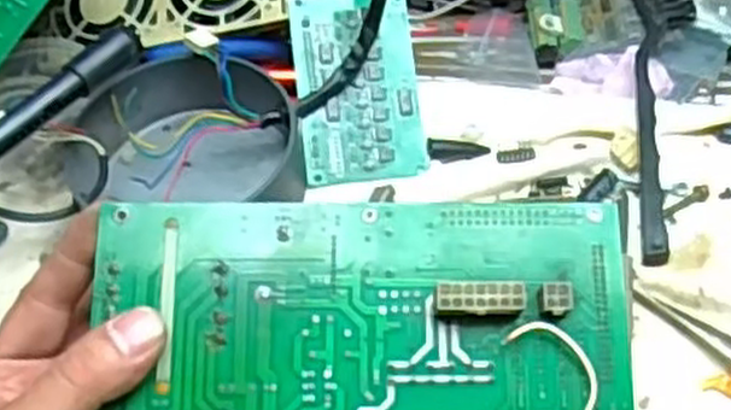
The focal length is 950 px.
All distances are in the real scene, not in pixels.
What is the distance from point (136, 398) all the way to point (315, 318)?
2.67 inches

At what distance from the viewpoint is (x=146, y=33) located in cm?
48.9

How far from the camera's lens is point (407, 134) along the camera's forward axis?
46.8 cm

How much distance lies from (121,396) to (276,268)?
0.229ft

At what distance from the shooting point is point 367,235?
349mm

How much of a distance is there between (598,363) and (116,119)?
0.856 ft

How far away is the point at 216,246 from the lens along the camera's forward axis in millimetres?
347

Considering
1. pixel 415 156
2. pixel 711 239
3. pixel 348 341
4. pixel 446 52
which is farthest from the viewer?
pixel 446 52

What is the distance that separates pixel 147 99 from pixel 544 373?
247mm

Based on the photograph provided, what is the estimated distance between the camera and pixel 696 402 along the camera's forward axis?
0.375m

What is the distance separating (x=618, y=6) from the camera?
510 mm

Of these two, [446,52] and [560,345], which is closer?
[560,345]

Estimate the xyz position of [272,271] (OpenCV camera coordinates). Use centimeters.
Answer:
(-3.4, 2.4, 34.5)

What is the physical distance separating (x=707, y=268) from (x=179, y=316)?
22.0cm

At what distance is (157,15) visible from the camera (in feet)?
1.603

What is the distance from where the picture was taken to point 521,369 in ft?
1.107

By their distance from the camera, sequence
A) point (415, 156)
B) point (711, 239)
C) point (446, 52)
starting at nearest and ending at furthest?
point (711, 239) → point (415, 156) → point (446, 52)

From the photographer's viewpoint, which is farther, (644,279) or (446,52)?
(446,52)

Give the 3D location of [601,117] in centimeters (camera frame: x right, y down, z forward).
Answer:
(11.6, -4.3, 46.7)

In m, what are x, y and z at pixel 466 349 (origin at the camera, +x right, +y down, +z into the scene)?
(0.036, 0.051, 0.339)

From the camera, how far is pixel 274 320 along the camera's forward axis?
0.341 metres

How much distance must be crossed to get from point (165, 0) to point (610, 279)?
27.5cm

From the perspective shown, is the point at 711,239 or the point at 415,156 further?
the point at 415,156
